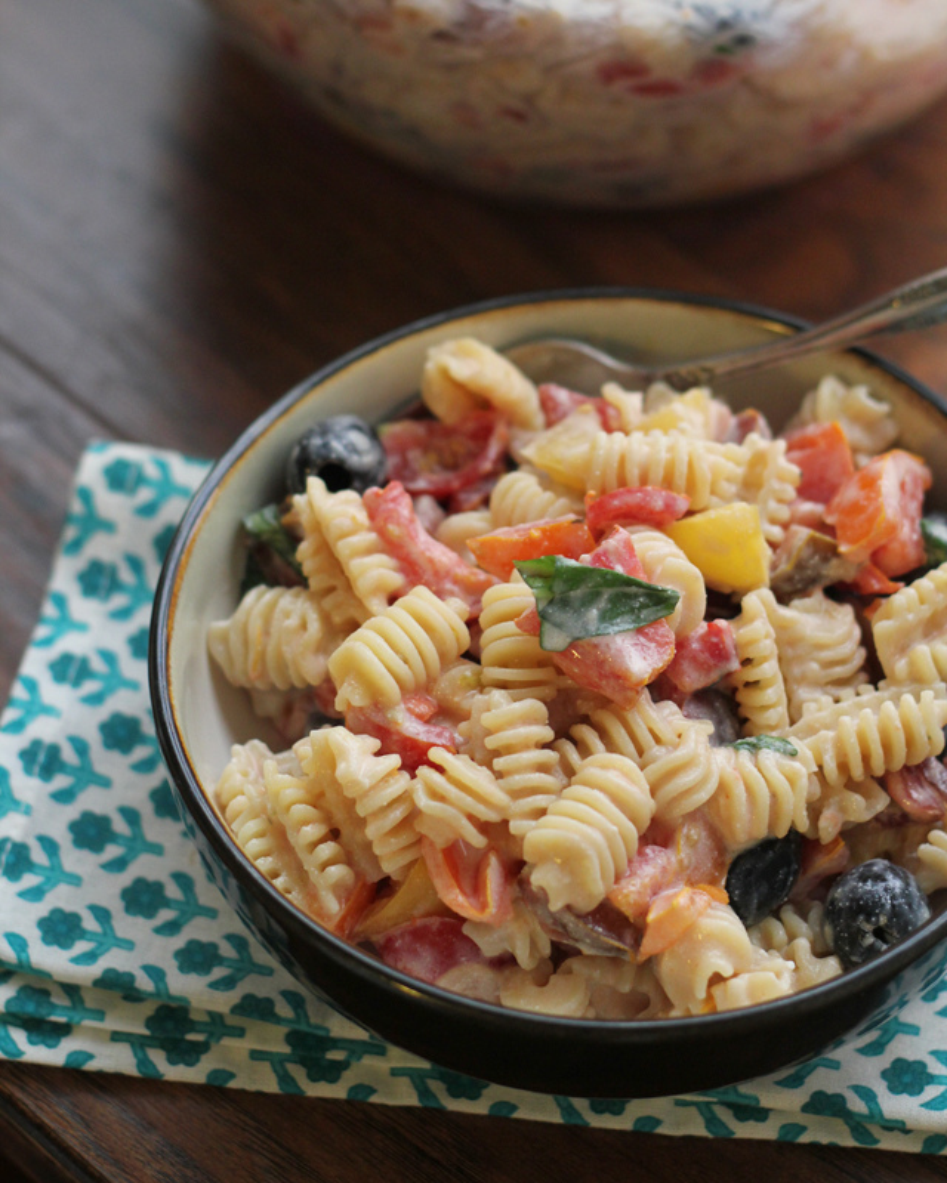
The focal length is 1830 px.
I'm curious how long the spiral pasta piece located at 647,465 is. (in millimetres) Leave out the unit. 36
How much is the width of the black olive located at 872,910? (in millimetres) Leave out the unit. 16
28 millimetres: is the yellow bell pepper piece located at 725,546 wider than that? No.
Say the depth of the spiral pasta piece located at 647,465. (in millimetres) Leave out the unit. 304
